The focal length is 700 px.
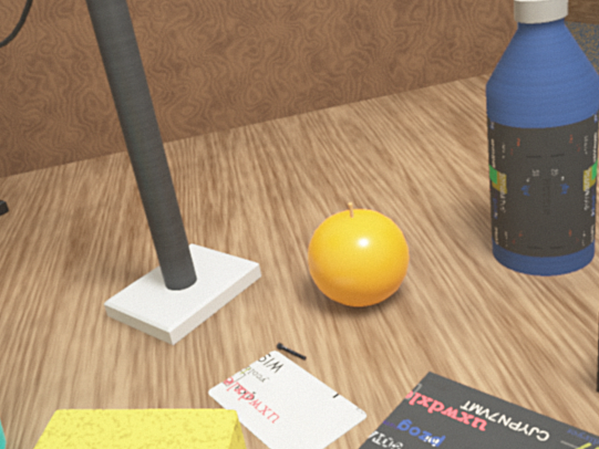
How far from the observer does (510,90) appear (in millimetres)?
445

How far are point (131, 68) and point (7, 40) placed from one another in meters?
0.149

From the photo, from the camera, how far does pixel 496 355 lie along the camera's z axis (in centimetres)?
43.1

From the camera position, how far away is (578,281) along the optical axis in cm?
48.4

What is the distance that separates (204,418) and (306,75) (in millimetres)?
562

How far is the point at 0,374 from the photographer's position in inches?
18.95

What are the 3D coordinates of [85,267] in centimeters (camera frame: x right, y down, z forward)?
(-18.7, 3.8, 60.2)

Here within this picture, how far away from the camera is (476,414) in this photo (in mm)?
367

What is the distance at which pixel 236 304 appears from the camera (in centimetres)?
51.7

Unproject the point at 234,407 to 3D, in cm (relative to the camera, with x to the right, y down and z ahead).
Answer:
(-3.9, 10.9, 41.9)

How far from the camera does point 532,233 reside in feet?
1.580

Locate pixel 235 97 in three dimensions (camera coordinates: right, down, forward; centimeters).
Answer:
(-7.8, -15.3, 84.3)

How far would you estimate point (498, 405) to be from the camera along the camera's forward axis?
1.215 feet

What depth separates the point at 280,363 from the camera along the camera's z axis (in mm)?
449
